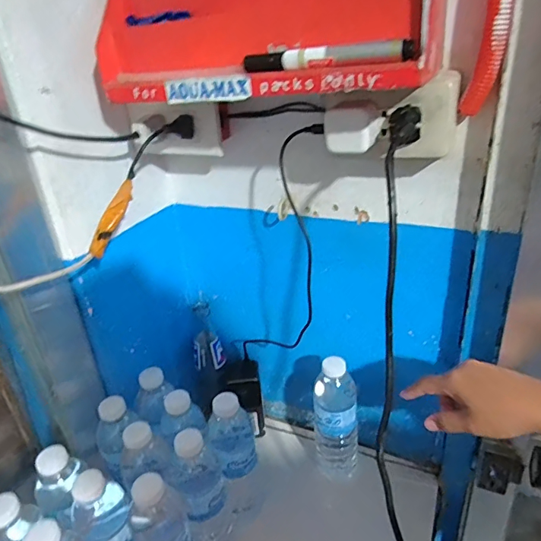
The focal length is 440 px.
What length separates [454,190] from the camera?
47.1 centimetres

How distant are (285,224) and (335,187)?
3.41 inches

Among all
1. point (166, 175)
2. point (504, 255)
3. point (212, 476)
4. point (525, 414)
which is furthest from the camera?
point (166, 175)

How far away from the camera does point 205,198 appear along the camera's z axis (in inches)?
24.18

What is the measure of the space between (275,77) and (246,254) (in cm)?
30.2

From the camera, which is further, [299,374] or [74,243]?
[299,374]

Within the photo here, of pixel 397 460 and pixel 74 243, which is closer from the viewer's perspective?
pixel 74 243

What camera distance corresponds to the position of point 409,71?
12.54 inches

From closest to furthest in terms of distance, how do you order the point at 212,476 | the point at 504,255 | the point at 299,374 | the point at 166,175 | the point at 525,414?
the point at 525,414
the point at 504,255
the point at 212,476
the point at 166,175
the point at 299,374

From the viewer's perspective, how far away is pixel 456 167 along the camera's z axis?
0.46 m

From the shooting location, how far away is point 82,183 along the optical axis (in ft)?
1.59

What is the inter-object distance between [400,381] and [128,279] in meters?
0.40

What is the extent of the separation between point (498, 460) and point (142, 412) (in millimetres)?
449

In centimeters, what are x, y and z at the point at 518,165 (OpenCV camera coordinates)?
(22.8, -9.7, 40.4)

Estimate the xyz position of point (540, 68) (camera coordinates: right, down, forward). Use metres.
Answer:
(0.220, -0.165, 0.359)

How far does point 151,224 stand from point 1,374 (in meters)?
0.36

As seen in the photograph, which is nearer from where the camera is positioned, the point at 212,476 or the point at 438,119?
the point at 438,119

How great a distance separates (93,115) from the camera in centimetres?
49.0

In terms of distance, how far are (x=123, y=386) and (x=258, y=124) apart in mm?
380

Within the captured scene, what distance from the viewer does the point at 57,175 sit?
17.98 inches

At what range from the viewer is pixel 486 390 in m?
0.42

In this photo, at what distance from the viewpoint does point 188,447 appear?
0.48m

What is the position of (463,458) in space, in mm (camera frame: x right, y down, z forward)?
(273, 265, 620)
